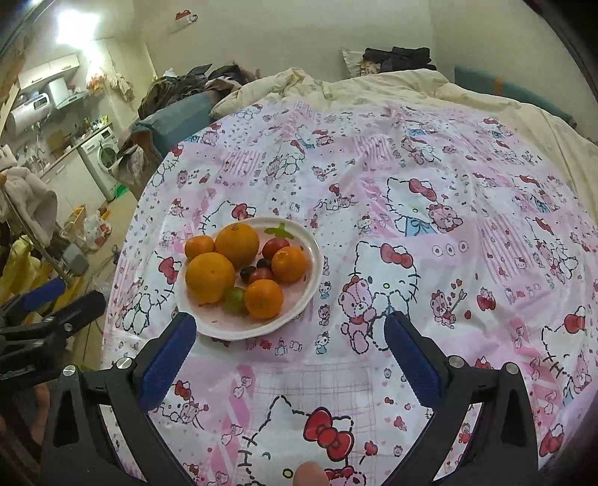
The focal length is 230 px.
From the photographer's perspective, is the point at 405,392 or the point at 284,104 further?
the point at 284,104

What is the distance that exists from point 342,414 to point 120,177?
97.4 centimetres

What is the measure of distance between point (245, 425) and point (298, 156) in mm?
455

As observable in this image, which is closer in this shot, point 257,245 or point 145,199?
point 257,245

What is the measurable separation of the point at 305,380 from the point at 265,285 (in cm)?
11.0

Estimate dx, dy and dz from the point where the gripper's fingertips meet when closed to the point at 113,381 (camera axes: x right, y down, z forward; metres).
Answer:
(-0.060, 0.008, -0.079)

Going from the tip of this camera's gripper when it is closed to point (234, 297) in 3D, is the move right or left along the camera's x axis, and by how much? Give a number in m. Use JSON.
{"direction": "left", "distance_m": 0.067}

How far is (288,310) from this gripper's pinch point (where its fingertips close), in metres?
0.123

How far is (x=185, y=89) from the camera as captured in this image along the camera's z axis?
2.309 feet

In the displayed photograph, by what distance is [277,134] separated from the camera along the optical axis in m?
0.551

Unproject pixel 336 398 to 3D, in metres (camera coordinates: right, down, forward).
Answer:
(0.044, 0.139, 0.179)

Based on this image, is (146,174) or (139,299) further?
(146,174)

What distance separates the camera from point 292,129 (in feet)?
1.719

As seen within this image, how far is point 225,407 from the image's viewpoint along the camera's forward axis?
190 mm

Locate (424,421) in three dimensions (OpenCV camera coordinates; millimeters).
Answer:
(116, 149, 131)

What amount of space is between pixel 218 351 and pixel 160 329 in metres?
0.093

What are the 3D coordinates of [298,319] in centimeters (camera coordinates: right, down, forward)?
(1.0, 7.8, 24.9)

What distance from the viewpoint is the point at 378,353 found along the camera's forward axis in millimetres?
197

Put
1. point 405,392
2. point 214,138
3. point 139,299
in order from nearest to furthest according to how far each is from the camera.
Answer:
point 405,392, point 139,299, point 214,138

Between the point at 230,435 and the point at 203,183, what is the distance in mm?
464

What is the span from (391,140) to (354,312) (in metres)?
0.419

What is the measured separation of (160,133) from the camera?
1.480ft

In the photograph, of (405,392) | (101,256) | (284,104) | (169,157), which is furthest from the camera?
(101,256)

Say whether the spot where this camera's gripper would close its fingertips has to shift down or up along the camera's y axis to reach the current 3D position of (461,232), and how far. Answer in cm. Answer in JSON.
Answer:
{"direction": "up", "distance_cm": 5.9}

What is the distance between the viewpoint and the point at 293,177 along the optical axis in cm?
40.6

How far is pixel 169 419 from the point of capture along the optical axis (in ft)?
0.572

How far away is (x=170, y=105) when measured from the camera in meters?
0.524
